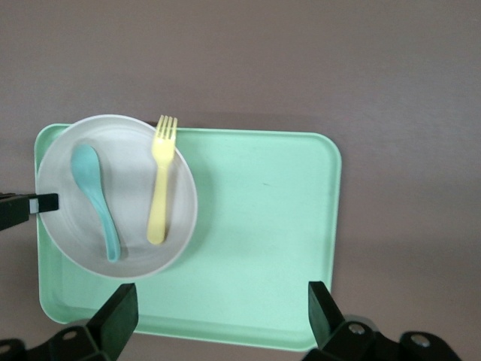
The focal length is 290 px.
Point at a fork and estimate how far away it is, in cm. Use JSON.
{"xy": [164, 138], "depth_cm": 32.2}
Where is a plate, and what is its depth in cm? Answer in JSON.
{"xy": [121, 139], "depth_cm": 34.5}
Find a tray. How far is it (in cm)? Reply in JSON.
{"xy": [234, 289], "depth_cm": 36.4}
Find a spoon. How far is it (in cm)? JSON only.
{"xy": [84, 161], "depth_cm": 34.8}
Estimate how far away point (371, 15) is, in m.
0.313
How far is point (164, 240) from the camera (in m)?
0.360
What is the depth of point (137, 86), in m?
0.352
